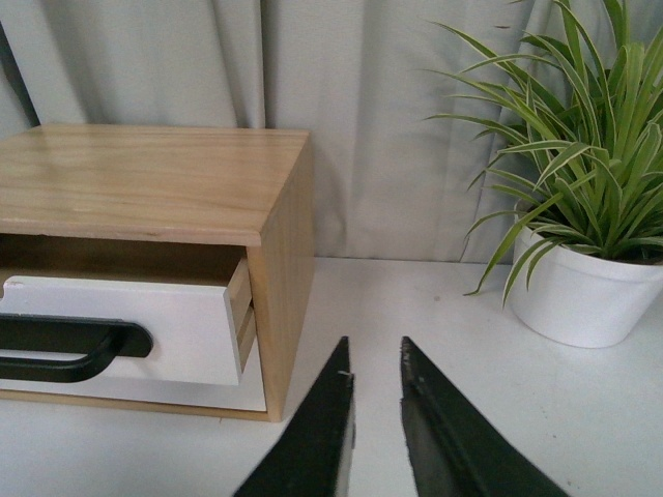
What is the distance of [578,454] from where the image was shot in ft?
1.230

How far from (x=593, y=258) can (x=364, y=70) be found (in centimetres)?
32.5

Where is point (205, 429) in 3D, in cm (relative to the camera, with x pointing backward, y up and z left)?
(-39.2, -16.8, 12.1)

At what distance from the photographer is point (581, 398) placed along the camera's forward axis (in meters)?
0.427

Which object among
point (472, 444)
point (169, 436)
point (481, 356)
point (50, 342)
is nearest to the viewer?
point (472, 444)

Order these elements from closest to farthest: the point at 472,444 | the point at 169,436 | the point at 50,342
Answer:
the point at 472,444, the point at 50,342, the point at 169,436

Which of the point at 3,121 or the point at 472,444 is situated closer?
the point at 472,444

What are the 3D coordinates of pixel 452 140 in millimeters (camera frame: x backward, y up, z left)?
(-527, 145, -154)

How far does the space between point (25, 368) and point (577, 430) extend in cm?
45.7

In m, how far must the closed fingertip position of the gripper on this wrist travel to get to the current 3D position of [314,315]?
0.443

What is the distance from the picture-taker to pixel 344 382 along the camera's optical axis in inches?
3.16

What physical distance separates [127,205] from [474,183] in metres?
0.427

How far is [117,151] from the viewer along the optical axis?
0.443 metres

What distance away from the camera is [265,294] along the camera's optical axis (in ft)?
1.019

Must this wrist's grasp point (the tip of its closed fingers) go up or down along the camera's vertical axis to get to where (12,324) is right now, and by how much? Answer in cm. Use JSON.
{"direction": "down", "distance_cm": 2.3}

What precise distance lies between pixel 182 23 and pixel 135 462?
0.455m

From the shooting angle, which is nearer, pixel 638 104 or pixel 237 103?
pixel 638 104

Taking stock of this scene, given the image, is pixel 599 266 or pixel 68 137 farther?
pixel 68 137

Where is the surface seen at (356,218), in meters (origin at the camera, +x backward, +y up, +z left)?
(-0.603, 0.050, -0.036)

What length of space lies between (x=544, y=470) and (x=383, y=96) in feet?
1.409

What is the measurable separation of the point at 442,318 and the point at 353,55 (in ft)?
1.110

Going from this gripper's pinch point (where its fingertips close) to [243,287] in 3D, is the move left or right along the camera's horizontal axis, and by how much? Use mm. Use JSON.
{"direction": "left", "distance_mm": 69}

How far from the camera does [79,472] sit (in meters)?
0.358

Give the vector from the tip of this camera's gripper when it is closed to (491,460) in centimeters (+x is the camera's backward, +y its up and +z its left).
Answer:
(3.8, -0.9, -1.6)

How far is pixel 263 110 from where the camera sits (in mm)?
506

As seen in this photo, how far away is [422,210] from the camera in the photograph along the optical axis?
58.8 cm

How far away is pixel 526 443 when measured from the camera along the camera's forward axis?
38.4cm
